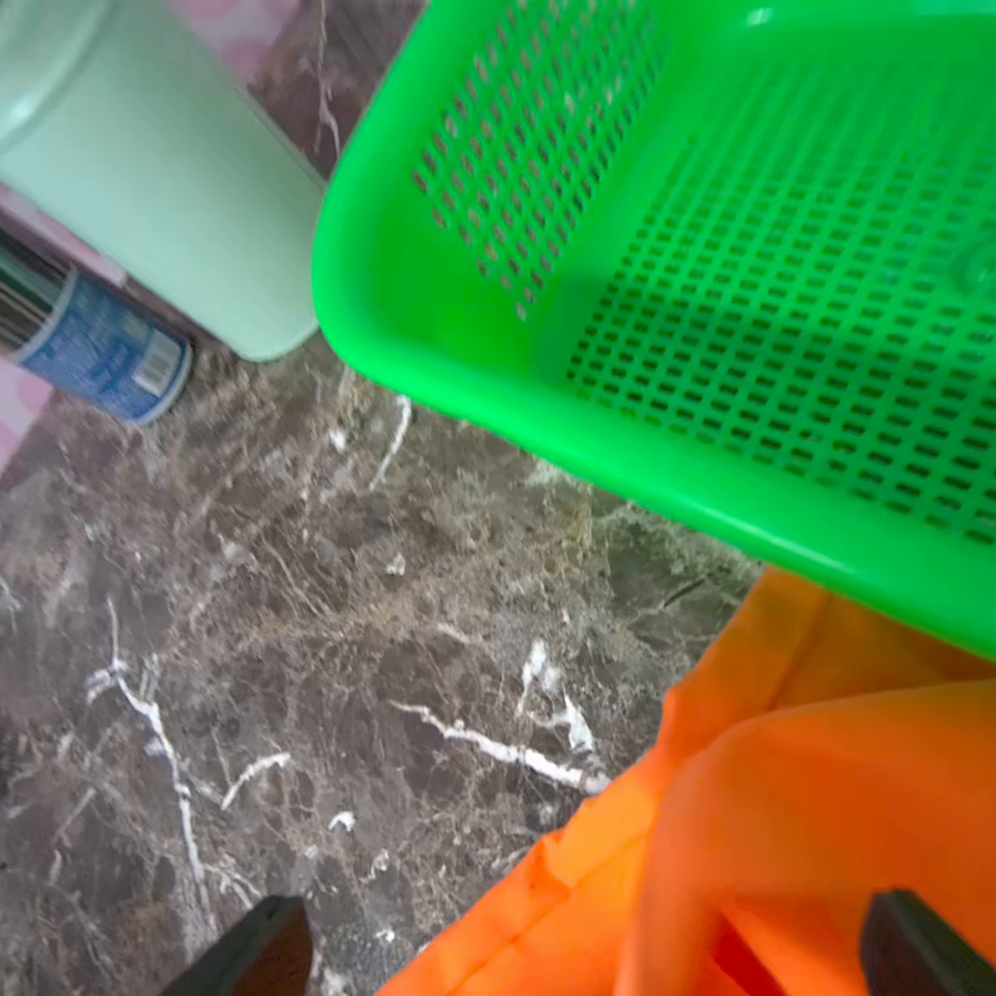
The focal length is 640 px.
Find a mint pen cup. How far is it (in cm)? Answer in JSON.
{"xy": [82, 97], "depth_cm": 24.8}
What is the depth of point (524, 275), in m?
0.26
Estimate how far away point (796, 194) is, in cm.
24.9
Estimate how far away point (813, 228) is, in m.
0.24
